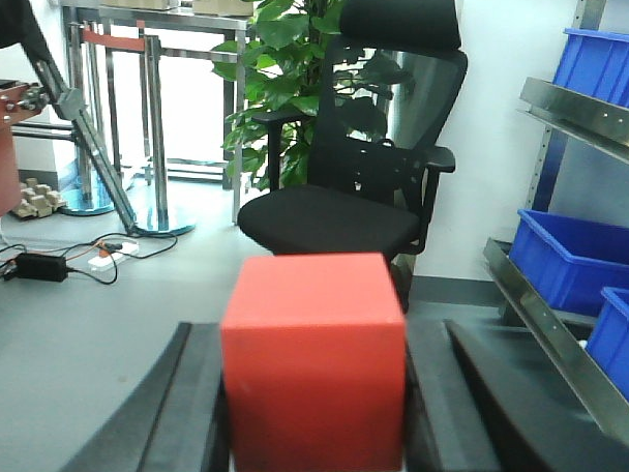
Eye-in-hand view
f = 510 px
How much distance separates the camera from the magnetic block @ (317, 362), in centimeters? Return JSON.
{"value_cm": 8.7}
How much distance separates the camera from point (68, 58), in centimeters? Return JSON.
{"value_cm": 249.4}
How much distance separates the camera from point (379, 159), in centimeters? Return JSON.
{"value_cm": 174.5}
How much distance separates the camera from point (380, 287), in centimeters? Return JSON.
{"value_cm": 9.4}
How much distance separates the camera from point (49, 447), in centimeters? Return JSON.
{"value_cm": 128.1}
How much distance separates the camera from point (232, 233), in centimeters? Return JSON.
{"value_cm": 249.8}
